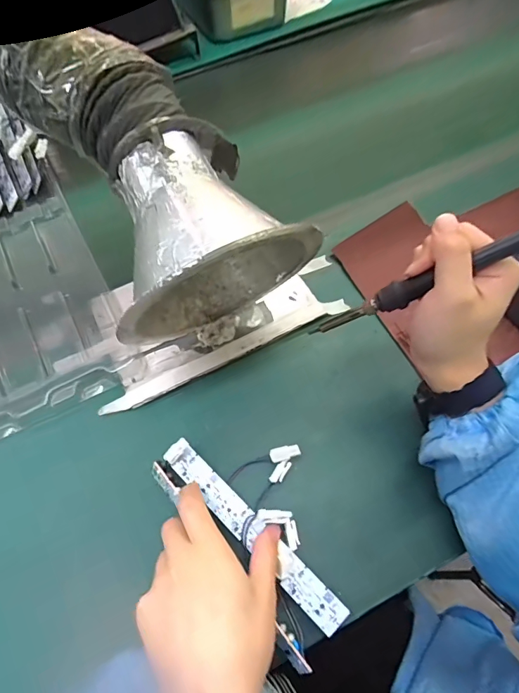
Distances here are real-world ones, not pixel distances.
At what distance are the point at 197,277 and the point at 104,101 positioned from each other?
15.2 centimetres

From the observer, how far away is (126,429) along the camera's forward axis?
38.9 centimetres

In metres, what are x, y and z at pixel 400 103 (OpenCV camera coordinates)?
(0.202, -0.346, 0.648)

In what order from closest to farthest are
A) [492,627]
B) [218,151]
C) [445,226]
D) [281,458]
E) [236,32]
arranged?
[445,226]
[281,458]
[218,151]
[492,627]
[236,32]

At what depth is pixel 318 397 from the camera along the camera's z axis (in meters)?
0.42

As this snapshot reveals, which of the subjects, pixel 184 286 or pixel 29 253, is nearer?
pixel 184 286

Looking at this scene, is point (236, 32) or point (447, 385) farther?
point (236, 32)

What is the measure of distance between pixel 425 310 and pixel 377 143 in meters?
0.47

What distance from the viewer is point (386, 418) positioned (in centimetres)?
40.9

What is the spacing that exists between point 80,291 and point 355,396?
12.40 inches

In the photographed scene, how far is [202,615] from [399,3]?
1.02 m

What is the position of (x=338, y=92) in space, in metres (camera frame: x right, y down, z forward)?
(0.122, -0.394, 0.702)

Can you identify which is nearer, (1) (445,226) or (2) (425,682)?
(1) (445,226)

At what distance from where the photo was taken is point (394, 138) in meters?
0.66

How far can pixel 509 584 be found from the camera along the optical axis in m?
0.32

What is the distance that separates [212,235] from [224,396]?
7.18 inches

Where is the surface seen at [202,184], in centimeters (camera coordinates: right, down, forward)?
(-4.2, -11.5, 31.2)

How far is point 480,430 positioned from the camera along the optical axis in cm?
30.7

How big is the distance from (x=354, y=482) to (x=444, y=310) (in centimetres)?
18.2

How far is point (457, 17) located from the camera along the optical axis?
0.87 meters

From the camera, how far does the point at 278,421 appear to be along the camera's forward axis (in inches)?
16.26

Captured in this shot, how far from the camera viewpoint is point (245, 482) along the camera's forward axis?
15.42 inches

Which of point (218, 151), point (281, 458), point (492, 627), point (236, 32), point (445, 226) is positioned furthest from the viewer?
point (236, 32)
